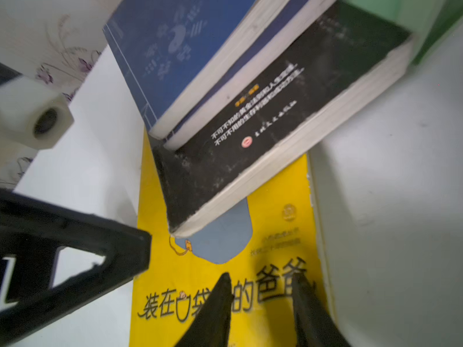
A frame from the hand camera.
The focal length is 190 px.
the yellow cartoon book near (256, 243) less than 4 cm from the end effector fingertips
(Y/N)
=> Y
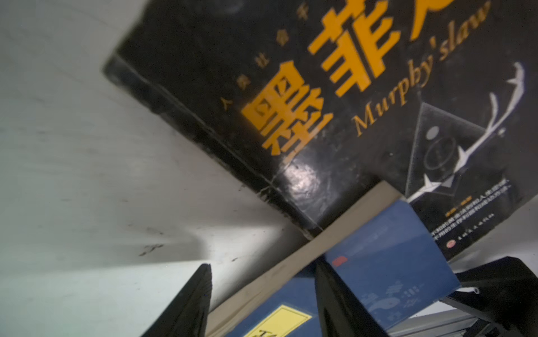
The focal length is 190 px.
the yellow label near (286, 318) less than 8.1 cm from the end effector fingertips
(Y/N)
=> Y
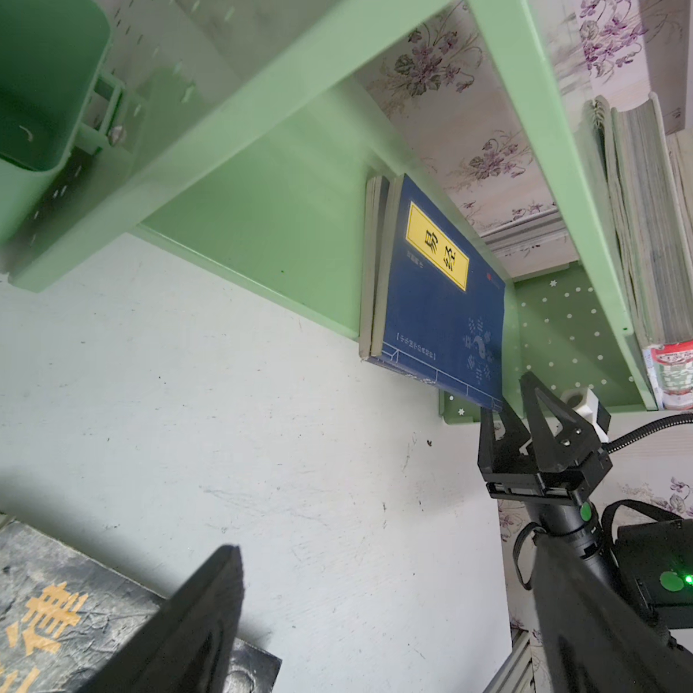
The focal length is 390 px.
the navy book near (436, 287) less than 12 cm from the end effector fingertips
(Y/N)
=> N
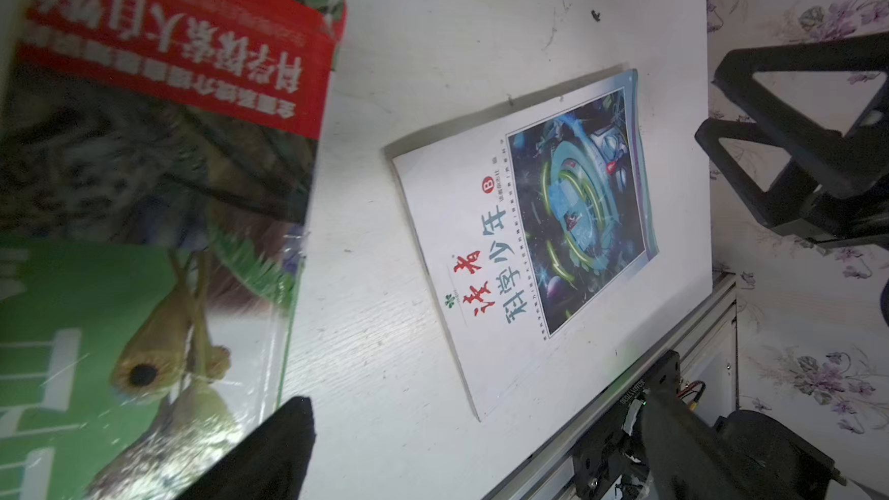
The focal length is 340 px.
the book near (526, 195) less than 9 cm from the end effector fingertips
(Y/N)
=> N
